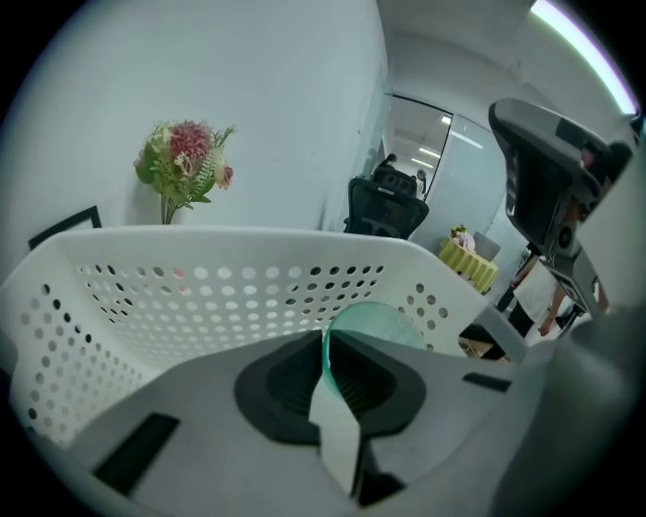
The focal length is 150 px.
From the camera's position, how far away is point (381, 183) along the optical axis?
30.54 inches

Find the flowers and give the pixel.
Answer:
(184,152)

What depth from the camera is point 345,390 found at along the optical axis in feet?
0.263

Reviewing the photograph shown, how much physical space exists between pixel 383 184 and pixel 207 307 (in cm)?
90.7

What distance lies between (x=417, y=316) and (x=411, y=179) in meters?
0.876

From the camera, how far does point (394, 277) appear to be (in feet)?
0.457

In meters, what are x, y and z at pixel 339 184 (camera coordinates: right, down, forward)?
(0.110, -0.539, 1.040)

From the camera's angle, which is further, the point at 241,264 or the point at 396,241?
the point at 396,241

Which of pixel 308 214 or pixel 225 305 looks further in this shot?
pixel 308 214

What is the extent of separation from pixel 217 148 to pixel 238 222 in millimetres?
278

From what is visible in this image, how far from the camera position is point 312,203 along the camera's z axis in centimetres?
81.3

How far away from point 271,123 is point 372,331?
547 mm

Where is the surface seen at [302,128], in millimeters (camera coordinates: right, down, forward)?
(-83, -486, 466)

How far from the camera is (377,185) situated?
30.10 inches

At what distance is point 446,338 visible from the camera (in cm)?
9.6

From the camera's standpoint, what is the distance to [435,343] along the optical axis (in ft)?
0.336

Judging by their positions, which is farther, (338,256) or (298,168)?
(298,168)

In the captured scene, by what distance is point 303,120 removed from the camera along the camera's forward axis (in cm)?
44.7
